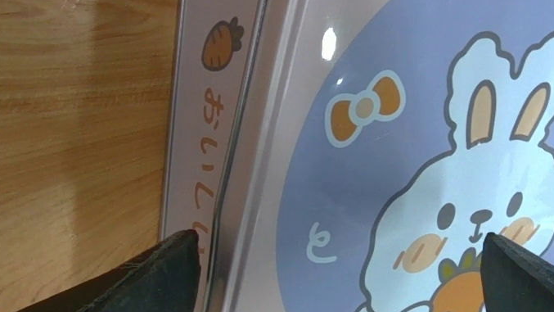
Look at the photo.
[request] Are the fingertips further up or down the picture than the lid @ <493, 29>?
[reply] Down
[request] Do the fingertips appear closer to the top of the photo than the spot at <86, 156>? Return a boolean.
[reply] False
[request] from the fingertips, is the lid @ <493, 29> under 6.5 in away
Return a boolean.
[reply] True
